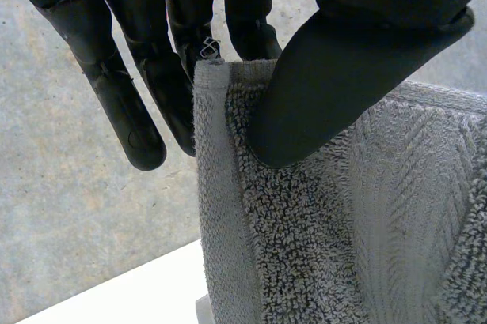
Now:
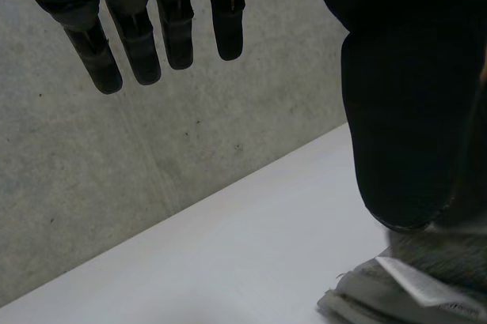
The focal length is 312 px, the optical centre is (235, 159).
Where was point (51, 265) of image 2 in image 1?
[151, 247]
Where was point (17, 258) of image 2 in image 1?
[123, 236]
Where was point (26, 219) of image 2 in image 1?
[133, 201]
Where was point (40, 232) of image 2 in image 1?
[144, 214]
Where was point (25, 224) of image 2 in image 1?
[132, 206]
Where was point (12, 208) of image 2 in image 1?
[122, 189]
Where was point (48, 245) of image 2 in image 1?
[150, 227]
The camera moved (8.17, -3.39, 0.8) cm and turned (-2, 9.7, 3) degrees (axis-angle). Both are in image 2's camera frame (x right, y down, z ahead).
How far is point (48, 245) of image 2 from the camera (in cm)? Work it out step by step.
Match in image 1: (150, 227)
Lens distortion: small
Without the rotation = (150, 227) rotated by (2, -9.7, -3) degrees = (95, 226)
Parallax in x = 95 - 48 = 47 px
Pixels from centre = 95 - 235 = -140 px
Depth = (focal length × move right - pixels from centre × move ahead) / parallax = (312 × 8.17 - (-140) × 0.8) / 47 = (2549.04 - (-112)) / 47 = 2661.04 / 47 = 56.6 cm
